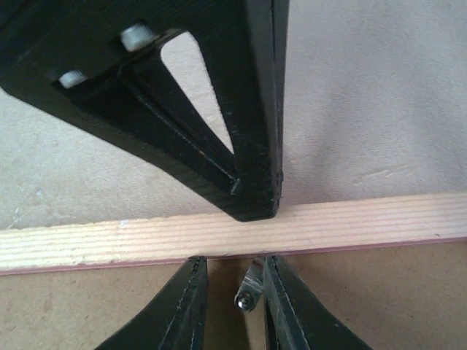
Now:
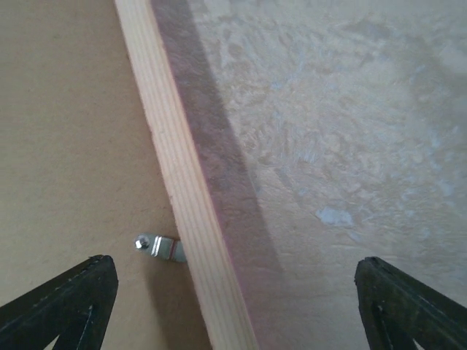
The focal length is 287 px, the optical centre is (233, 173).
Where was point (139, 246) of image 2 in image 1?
moved
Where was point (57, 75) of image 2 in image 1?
out of view
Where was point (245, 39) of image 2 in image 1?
out of view
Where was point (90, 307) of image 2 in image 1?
on the gripper
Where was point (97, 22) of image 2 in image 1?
out of view
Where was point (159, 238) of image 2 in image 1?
moved
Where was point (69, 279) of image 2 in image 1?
on the gripper
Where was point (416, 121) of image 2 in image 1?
out of view
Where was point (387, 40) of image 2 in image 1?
out of view
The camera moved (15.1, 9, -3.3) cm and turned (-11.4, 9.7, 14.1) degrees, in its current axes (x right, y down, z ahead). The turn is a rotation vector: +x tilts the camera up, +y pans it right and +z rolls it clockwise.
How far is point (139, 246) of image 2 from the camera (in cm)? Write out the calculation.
In image 1: it moved, so can't triangulate
Estimated depth ≈ 11.7 cm
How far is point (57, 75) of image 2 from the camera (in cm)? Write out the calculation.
In image 1: out of view, so can't triangulate
Estimated depth ≈ 13.6 cm
